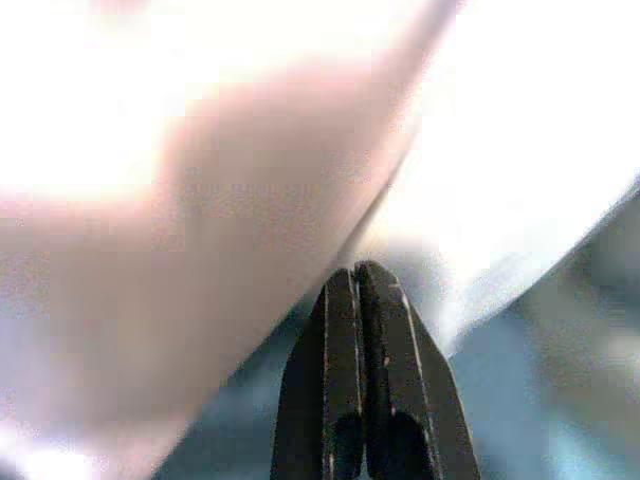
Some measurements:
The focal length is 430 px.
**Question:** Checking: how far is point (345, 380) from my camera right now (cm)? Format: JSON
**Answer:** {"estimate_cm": 6.8}

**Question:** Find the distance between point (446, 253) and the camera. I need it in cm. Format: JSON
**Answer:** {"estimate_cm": 10.2}

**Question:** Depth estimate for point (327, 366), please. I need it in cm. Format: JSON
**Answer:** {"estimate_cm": 7.0}

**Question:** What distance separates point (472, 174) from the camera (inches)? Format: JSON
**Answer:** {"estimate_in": 3.7}

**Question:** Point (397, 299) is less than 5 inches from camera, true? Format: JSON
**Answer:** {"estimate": true}

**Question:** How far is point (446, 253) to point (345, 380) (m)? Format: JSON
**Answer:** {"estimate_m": 0.047}

